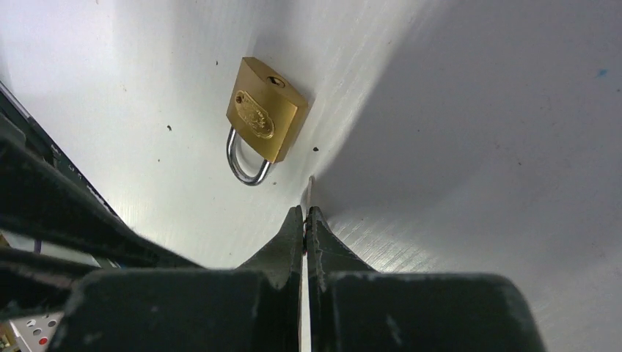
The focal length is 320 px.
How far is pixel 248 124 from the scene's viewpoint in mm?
139

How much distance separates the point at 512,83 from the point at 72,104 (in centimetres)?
31.9

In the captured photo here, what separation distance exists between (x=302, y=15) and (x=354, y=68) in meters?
0.029

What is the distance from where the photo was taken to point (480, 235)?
4.38 inches

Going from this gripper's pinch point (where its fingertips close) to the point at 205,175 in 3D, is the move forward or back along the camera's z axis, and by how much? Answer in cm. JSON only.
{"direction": "forward", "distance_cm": 4.5}

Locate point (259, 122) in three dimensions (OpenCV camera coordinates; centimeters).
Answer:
(-2.1, -2.3, 13.5)

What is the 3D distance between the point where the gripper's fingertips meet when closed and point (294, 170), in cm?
2.1

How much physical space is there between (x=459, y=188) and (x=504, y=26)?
0.167 ft

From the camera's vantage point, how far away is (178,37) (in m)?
0.165

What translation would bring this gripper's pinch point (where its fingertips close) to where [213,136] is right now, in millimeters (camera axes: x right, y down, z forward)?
(-52, -40, 27)

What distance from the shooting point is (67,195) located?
0.246 ft

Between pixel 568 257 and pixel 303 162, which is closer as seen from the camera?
pixel 568 257

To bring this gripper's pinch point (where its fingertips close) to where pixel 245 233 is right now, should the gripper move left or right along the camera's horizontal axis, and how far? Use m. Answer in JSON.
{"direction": "left", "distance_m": 0.037}

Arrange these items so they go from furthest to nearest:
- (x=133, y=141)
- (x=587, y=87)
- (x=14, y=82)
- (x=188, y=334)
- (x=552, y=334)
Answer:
(x=14, y=82) → (x=133, y=141) → (x=552, y=334) → (x=587, y=87) → (x=188, y=334)

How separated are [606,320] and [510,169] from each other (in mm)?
56

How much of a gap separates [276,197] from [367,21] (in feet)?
0.305

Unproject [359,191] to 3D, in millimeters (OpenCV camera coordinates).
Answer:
(21, 6, 134)

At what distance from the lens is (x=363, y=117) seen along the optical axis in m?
0.121

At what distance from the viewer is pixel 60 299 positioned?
77mm

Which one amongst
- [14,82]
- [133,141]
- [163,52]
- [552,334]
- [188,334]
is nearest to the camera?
[188,334]

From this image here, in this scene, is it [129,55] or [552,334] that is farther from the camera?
[129,55]

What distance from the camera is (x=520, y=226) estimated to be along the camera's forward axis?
0.103m

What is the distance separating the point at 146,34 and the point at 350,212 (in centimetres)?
15.2

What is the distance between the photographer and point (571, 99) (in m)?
0.085

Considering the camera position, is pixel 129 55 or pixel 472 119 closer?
pixel 472 119

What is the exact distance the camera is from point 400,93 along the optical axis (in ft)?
0.362

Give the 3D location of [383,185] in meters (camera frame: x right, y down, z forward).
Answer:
(0.029, 0.003, 0.127)
